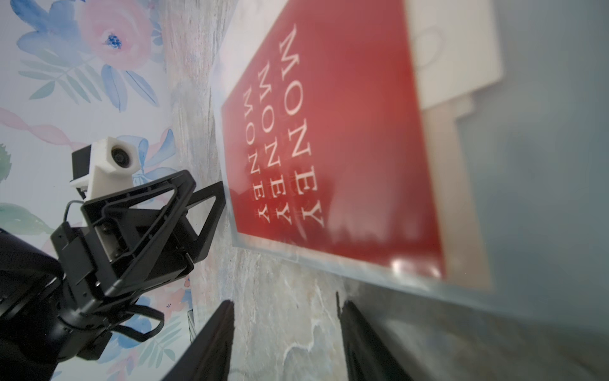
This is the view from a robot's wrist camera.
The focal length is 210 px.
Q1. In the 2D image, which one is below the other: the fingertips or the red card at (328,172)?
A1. The fingertips appear below the red card at (328,172) in the 2D image.

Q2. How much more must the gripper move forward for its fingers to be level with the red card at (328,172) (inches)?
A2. 0.5 in forward.

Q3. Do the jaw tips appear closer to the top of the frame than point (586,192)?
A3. No.

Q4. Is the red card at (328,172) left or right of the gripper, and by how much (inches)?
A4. Probably 0.5 in to the right.

